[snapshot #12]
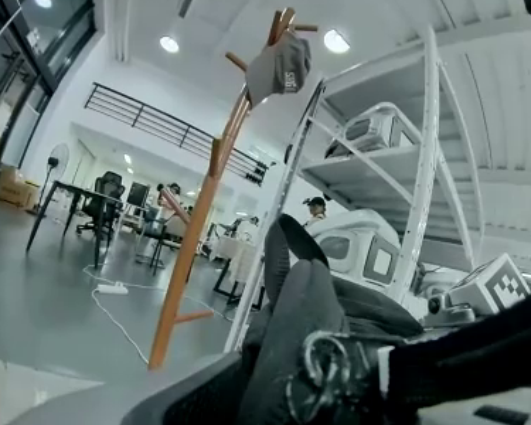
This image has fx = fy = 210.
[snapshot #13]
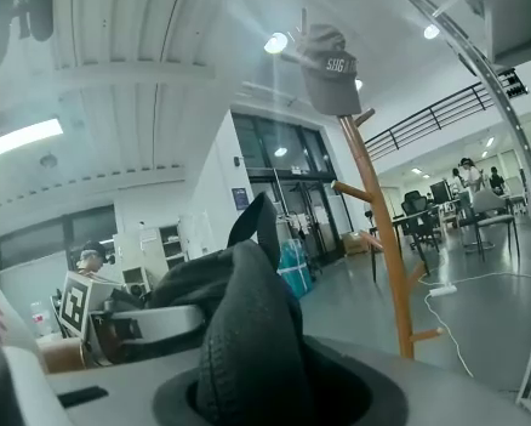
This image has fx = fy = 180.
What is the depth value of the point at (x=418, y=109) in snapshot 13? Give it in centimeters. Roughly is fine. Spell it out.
Four hundred twenty centimetres.
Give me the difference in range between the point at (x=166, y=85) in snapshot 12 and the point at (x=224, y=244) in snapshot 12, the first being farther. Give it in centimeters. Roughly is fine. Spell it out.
Three hundred six centimetres.
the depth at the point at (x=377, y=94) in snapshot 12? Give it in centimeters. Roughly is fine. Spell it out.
Eighty-eight centimetres.
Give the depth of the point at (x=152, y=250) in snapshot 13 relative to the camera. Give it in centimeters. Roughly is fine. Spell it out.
Two hundred fourteen centimetres.
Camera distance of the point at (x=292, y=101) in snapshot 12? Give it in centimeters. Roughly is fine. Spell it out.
Five hundred eighty-nine centimetres.
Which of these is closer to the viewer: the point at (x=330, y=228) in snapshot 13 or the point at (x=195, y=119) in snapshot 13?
The point at (x=195, y=119) in snapshot 13.
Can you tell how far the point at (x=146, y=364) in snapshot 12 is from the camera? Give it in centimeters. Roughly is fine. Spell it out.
Seventy-eight centimetres.
